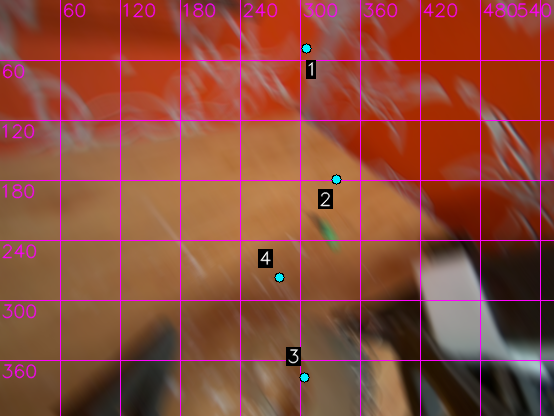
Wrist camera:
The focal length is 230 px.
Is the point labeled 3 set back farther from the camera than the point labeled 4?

nope

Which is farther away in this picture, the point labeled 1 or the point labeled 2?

the point labeled 1

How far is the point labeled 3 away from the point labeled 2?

about 17.0 inches

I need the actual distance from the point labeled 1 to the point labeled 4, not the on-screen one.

about 27.4 inches

